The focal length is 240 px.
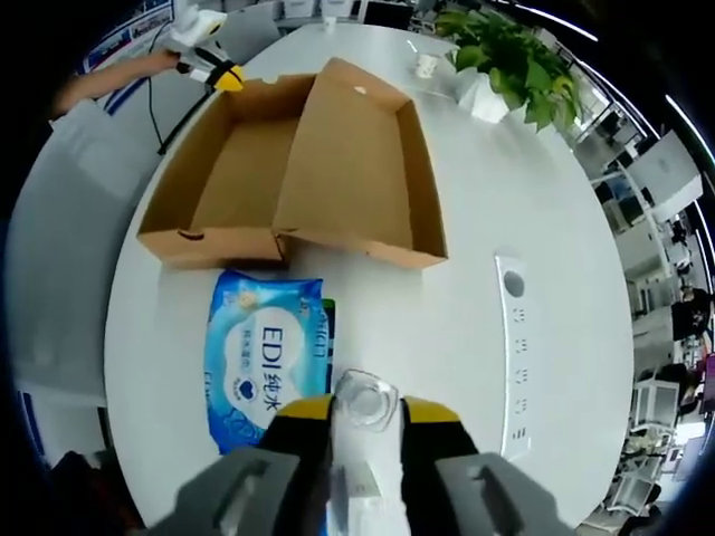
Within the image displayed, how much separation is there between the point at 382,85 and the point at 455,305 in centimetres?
35.0

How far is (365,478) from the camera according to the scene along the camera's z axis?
0.524ft

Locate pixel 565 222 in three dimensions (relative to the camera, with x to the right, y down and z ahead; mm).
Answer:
(434, -141, 365)

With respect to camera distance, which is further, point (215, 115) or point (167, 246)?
point (215, 115)

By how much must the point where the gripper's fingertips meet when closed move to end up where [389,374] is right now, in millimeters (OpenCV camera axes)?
(11, 34, 101)

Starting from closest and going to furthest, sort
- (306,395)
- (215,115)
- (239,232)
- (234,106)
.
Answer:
(239,232) → (306,395) → (215,115) → (234,106)

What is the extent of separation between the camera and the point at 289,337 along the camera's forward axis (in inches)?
7.56

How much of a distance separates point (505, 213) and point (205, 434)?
0.514 m

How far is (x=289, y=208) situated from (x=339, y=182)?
67 millimetres

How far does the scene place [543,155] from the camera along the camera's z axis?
17.27 inches

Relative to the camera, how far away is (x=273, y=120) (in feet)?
1.002

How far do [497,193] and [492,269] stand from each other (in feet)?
0.505

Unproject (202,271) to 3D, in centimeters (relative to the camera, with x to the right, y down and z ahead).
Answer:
(-19.1, -1.8, 22.4)

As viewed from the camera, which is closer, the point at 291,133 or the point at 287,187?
the point at 287,187

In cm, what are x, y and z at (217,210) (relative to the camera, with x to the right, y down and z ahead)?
(-19.3, -9.9, 24.6)

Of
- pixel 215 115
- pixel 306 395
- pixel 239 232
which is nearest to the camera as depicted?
pixel 239 232

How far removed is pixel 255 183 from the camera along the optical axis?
26.4cm

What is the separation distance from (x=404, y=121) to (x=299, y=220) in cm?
26.9

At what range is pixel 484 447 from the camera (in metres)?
0.218

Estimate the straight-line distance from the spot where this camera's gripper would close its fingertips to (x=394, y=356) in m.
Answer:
0.110

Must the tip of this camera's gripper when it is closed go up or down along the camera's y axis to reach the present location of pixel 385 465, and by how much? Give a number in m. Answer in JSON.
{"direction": "down", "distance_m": 0.135}

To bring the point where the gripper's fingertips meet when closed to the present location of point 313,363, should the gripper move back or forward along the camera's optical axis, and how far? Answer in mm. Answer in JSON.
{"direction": "forward", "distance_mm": 61}

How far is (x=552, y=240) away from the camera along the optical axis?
33.5 cm

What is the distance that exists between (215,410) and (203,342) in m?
0.079

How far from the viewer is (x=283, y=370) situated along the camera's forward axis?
0.183m

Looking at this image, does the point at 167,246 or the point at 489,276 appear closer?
the point at 167,246

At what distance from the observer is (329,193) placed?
20.0 cm
